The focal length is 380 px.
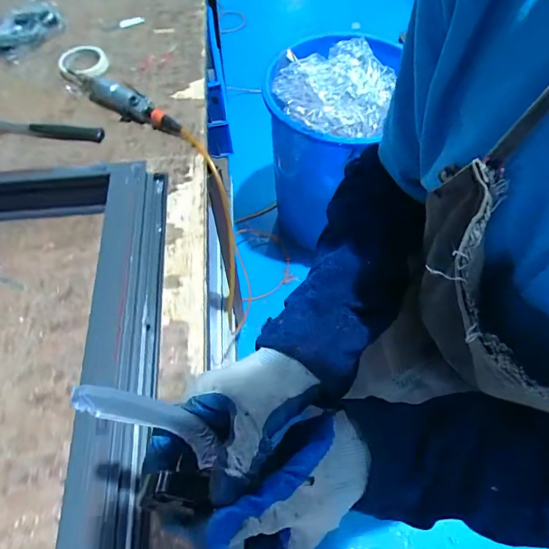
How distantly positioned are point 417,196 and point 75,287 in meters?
0.482

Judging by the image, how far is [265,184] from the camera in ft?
5.475

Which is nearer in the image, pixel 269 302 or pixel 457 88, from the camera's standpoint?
pixel 457 88

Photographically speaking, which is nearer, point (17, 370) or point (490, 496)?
point (490, 496)

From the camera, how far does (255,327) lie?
4.463ft

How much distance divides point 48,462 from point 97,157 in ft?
1.556

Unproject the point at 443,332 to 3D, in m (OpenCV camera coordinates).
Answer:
(0.138, 0.047, 0.313)

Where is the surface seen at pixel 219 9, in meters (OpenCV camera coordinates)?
(-0.242, -1.167, 1.691)

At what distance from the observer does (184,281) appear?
0.567 m

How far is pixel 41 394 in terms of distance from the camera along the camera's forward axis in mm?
491

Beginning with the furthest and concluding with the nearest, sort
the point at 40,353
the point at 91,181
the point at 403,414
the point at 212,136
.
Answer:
the point at 212,136, the point at 91,181, the point at 40,353, the point at 403,414

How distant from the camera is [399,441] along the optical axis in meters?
0.274

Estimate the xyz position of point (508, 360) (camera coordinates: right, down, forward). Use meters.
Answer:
(0.108, 0.040, 0.178)

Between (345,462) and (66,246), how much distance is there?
0.532m

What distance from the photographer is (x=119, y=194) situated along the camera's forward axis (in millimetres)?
549

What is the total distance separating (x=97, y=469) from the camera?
386 millimetres

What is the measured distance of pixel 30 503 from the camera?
0.433 metres

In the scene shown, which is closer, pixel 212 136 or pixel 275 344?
pixel 275 344

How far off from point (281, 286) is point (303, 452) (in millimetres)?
1213

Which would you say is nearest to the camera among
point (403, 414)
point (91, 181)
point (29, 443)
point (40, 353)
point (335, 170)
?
point (403, 414)

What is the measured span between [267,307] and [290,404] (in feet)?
3.836

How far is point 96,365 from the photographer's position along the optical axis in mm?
523

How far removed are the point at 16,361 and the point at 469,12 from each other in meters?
0.595
